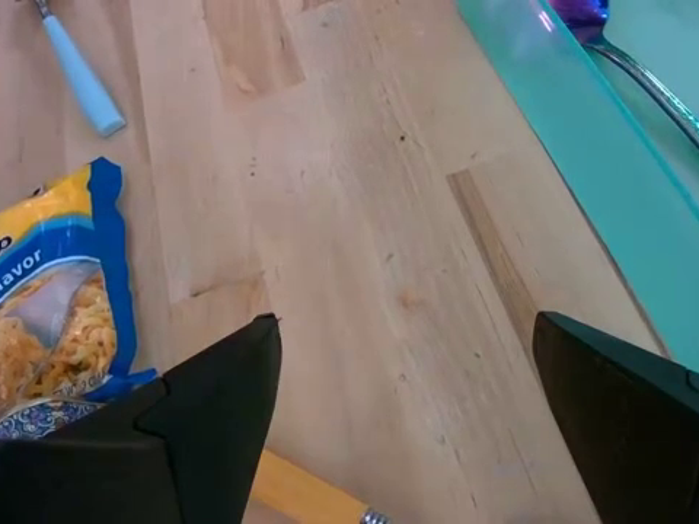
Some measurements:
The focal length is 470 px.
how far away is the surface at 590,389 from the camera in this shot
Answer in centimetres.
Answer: Roughly 8.3 centimetres from the viewpoint.
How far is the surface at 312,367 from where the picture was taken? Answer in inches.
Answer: 7.3 inches from the camera.
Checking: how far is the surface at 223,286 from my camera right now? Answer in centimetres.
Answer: Approximately 20.7 centimetres.
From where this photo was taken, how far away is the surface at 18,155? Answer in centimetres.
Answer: I'd say 26.5 centimetres.
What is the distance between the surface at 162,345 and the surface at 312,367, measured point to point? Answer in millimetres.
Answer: ~66 millimetres
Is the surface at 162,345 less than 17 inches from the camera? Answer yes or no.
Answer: yes
